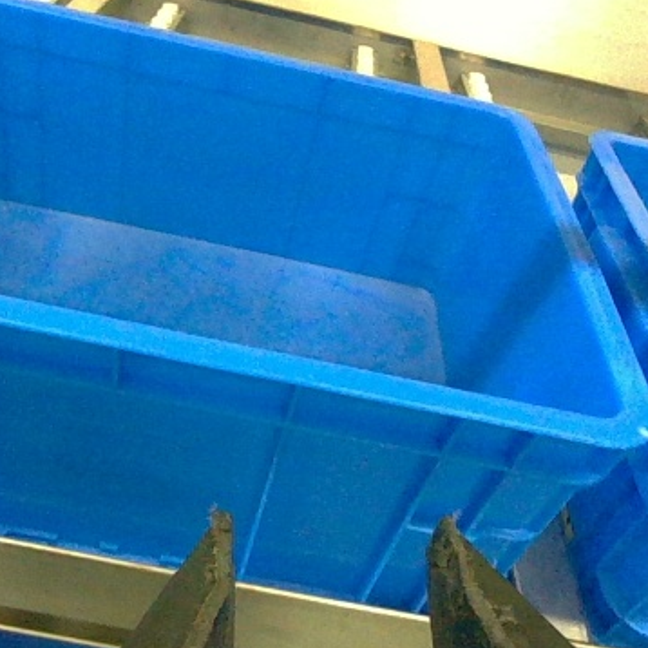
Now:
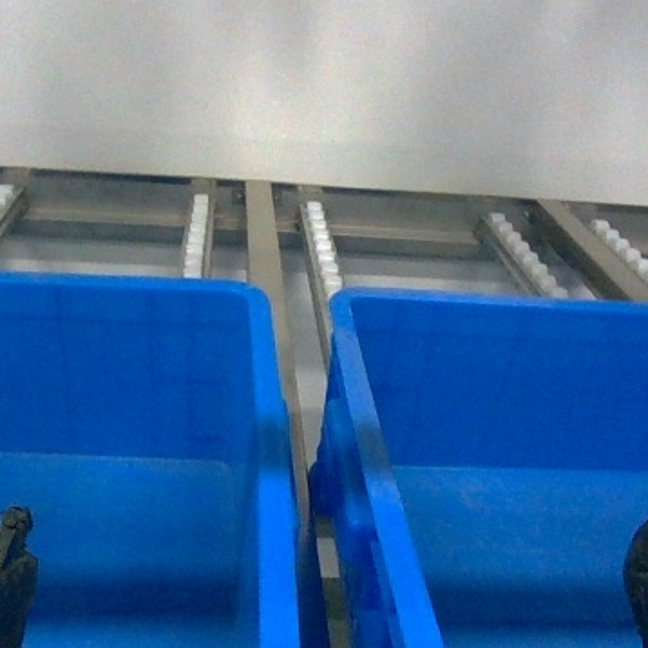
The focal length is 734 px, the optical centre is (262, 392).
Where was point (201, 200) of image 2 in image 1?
[366, 52]
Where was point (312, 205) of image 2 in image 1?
[475, 77]
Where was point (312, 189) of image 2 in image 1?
[474, 59]
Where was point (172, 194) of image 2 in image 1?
[335, 42]
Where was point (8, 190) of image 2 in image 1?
[173, 10]
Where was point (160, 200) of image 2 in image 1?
[322, 45]
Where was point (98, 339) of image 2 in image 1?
[349, 142]
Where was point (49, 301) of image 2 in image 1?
[316, 93]
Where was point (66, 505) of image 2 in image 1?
[282, 302]
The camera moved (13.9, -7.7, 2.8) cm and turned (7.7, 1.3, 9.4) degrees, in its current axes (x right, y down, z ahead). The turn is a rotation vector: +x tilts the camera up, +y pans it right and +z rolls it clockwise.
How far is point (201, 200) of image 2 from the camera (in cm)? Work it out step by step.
Same point in image 1: (366, 52)
Lens distortion: small
Without the rotation = (366, 52) rotated by (-7.7, -1.3, -9.4) degrees = (298, 155)
Shift in x = 298 - 201 = 97 px
Pixels from centre = 298 - 262 = 36 px
Depth = (focal length * move right - pixels from centre * move ahead) / shift = (734 * 13.9 - 36 * 2.8) / 97 = (10202.6 - 100.8) / 97 = 10101.8 / 97 = 104.1 cm
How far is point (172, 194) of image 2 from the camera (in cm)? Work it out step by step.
Same point in image 1: (335, 42)
Lens distortion: small
Without the rotation = (335, 42) rotated by (-7.7, -1.3, -9.4) degrees = (268, 151)
Shift in x = 268 - 172 = 96 px
Pixels from centre = 268 - 262 = 6 px
Depth = (focal length * move right - pixels from centre * move ahead) / shift = (734 * 13.9 - 6 * 2.8) / 96 = (10202.6 - 16.8) / 96 = 10185.8 / 96 = 106.1 cm
